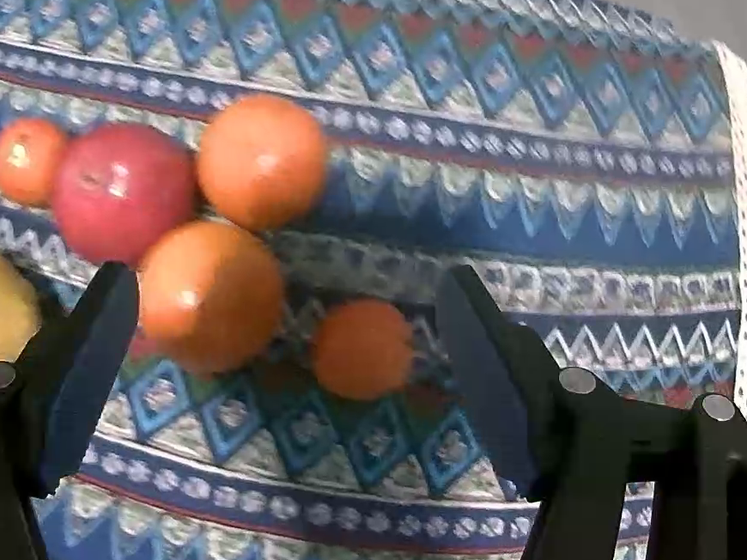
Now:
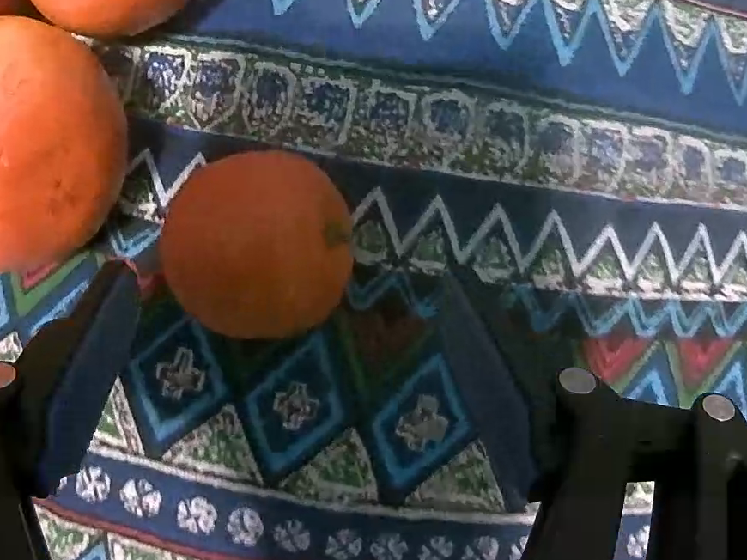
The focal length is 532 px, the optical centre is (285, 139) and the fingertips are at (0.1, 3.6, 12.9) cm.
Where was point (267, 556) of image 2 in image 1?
[363, 536]
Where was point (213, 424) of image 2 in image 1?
[329, 457]
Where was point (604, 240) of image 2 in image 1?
[554, 339]
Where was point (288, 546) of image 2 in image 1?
[375, 529]
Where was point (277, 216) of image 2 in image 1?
[380, 334]
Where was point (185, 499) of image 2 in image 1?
[314, 505]
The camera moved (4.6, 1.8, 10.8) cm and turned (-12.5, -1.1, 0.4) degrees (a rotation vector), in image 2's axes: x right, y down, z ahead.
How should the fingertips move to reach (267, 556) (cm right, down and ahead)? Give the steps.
Match in image 1: (363, 536)
Lens distortion: too large to triangulate
Estimated depth ≈ 11.6 cm
Right of the camera ≈ -0.5 cm
Down from the camera ≈ 11.8 cm
Offset = (right, down, depth) - fingertips = (-0.5, 11.8, 11.6) - (0.1, 3.6, 12.9) = (-0.6, 8.2, -1.3) cm
Is that point where the fingertips would close? no
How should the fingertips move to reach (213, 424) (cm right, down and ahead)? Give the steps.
Match in image 1: (329, 457)
Lens distortion: too large to triangulate
Estimated depth ≈ 13.3 cm
Right of the camera ≈ -2.0 cm
Down from the camera ≈ 8.0 cm
Offset = (right, down, depth) - fingertips = (-2.0, 8.0, 13.3) - (0.1, 3.6, 12.9) = (-2.1, 4.4, 0.4) cm
Is that point where the fingertips would close? no
